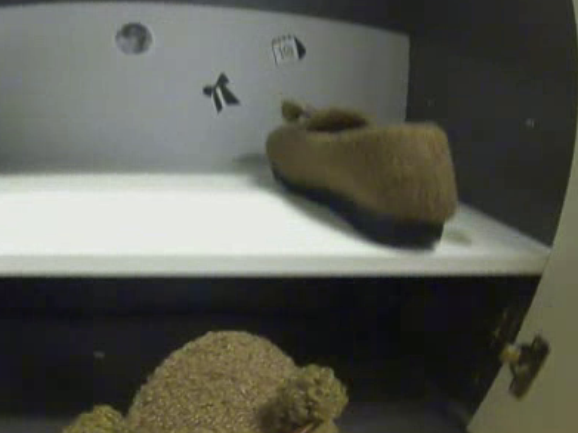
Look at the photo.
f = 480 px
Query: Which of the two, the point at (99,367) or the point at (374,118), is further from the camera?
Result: The point at (374,118).
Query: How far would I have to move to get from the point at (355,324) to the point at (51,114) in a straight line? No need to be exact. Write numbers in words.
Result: Forty-six centimetres.
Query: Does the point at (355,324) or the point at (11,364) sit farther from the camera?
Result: The point at (355,324).
